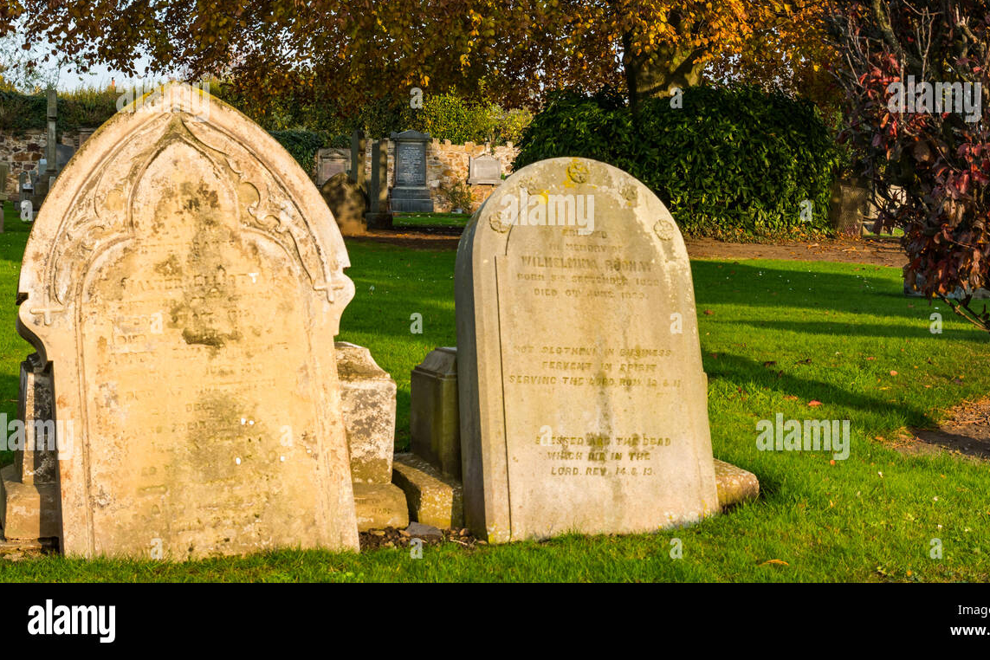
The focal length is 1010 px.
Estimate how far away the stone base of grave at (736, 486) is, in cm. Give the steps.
Opposite edges: (724, 461), (725, 507)
Physical span ≈ 25.0 cm
Span in pixels = √((725 − 724)² + (507 − 461)²) = 46 px
Distance from the camera = focal length × physical span / span in pixels = 1010 × 25.0 / 46 = 548.9 cm
